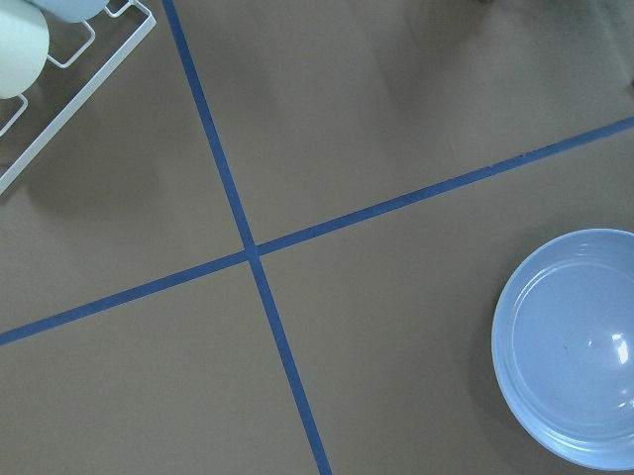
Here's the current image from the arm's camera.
Query: Give me the range from the camera to the spot at pixel x=396, y=118. I need it in meters. Reply in plain English.
Result: The spot at pixel x=396, y=118 lies at roughly 0.43 metres from the camera.
Query: Estimate the distance between the camera and the spot at pixel x=473, y=97. I need it in meters. Reply in plain English.
Result: From the viewpoint of this photo, the spot at pixel x=473, y=97 is 0.43 metres away.
Query: What's the depth to the spot at pixel x=161, y=219 in meters? Reply in plain English.
Result: Measured from the camera, the spot at pixel x=161, y=219 is 0.41 metres away.
Query: Depth reading at the spot at pixel x=276, y=87 in meters? Reply in plain English.
Result: The range from the camera to the spot at pixel x=276, y=87 is 0.43 metres.
Query: Depth reading at the spot at pixel x=455, y=288 in meters? Reply in plain English.
Result: The spot at pixel x=455, y=288 appears at a camera distance of 0.41 metres.
Query: Please compute the straight-line distance between the spot at pixel x=473, y=97 and the spot at pixel x=222, y=399. I need it in meters. Reply in plain English.
Result: Measured point to point, the spot at pixel x=473, y=97 and the spot at pixel x=222, y=399 are 0.36 metres apart.
